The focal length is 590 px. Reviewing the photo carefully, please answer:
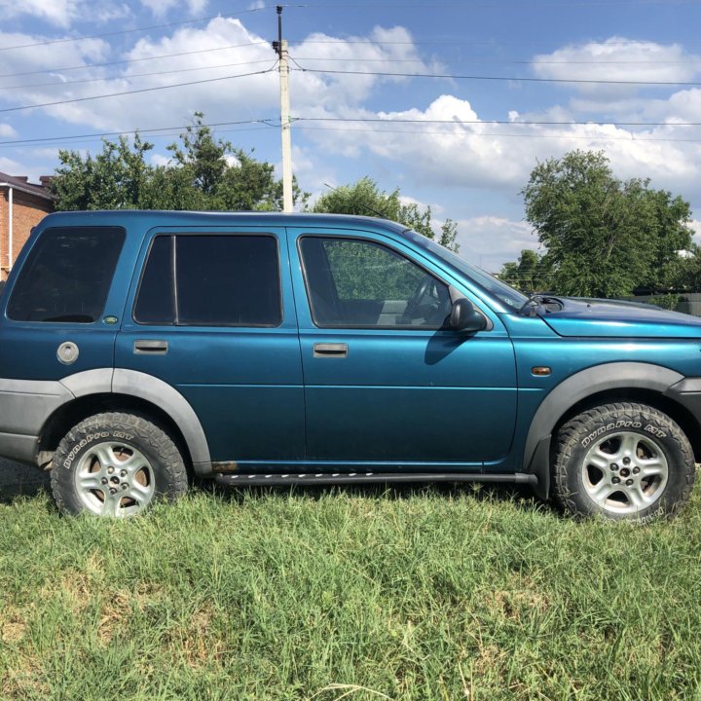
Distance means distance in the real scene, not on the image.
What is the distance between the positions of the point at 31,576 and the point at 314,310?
204cm

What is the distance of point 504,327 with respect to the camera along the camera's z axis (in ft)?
11.3

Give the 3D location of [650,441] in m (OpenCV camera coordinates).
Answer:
(1.74, 0.53, 3.41)

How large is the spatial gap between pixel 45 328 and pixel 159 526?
1.41m

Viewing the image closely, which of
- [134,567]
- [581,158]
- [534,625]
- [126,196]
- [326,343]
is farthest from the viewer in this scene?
[581,158]

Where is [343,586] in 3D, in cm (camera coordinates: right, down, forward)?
(-3, 106, 263)

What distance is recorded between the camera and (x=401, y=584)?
2684mm

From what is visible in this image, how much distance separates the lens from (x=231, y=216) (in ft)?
12.4

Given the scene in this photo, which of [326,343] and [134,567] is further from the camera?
[326,343]

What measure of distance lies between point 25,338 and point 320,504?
6.81 ft

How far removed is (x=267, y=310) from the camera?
3594 mm

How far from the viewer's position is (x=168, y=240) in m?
3.72

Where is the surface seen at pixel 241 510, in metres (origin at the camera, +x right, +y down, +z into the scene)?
(-0.66, 0.97, 3.58)

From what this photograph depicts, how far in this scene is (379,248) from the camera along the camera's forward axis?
368 centimetres

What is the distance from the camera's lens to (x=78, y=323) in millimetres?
3625

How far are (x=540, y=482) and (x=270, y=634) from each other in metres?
1.84

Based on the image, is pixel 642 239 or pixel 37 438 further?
pixel 642 239

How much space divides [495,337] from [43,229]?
291 centimetres

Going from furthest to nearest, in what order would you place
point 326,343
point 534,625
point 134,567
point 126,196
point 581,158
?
point 581,158
point 126,196
point 326,343
point 134,567
point 534,625

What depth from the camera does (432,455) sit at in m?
3.52

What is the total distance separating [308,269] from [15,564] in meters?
2.26

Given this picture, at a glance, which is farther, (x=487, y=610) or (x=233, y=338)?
(x=233, y=338)

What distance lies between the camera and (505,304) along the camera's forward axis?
140 inches
